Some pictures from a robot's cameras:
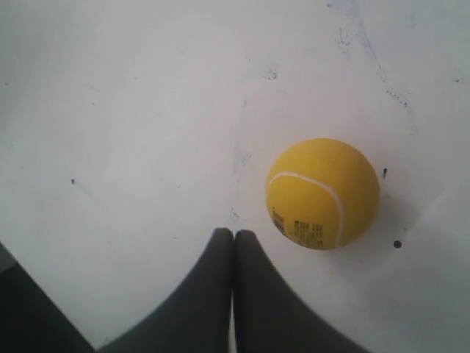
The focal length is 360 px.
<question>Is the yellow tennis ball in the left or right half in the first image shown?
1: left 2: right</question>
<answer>2: right</answer>
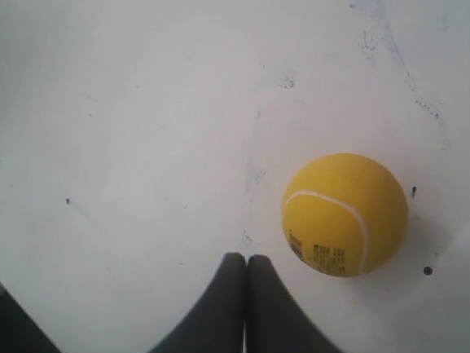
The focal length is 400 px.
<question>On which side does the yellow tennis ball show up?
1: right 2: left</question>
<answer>1: right</answer>
